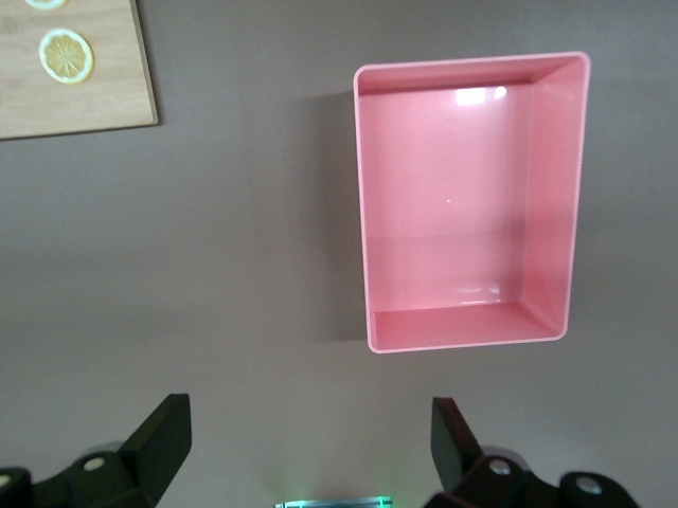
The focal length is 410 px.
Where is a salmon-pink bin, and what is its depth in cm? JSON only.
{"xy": [471, 143], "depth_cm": 52.9}
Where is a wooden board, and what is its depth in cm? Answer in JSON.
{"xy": [38, 106], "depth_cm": 49.2}
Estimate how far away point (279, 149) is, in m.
0.526
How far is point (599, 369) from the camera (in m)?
0.622
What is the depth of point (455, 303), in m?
0.587
